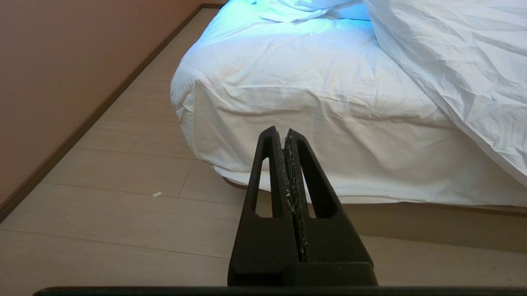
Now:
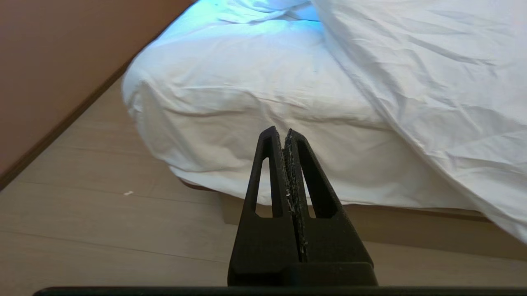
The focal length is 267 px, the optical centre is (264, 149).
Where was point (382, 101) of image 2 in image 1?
[446, 99]
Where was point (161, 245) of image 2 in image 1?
[196, 246]
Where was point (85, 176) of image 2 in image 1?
[111, 178]
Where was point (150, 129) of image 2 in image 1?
[198, 129]
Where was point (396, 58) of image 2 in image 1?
[461, 56]
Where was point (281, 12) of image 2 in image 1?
[324, 11]
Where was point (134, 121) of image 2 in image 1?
[181, 121]
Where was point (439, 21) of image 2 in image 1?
[505, 18]
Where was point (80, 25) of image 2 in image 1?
[100, 26]
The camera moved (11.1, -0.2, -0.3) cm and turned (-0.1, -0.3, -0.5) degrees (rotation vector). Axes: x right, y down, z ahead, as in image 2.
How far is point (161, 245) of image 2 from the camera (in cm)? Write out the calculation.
In image 1: (196, 246)
Lens distortion: small
Corrected for the turn = (196, 246) rotated by (0.1, 0.3, 0.5) degrees = (197, 245)
Shift in x = 197 - 161 = 36 px
Pixels from centre = 197 - 264 = -67 px
Depth = (focal length * move right - pixels from centre * move ahead) / shift = (267 * 11.1 - (-67) * (-0.3)) / 36 = (2963.7 - 20.1) / 36 = 2943.6 / 36 = 81.8 cm
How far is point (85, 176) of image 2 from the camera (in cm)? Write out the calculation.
In image 1: (111, 178)
Lens distortion: small
Corrected for the turn = (111, 178) rotated by (0.1, 0.3, 0.5) degrees = (113, 176)
Shift in x = 113 - 85 = 28 px
Pixels from centre = 113 - 264 = -151 px
Depth = (focal length * move right - pixels from centre * move ahead) / shift = (267 * 11.1 - (-151) * (-0.3)) / 28 = (2963.7 - 45.3) / 28 = 2918.4 / 28 = 104.2 cm
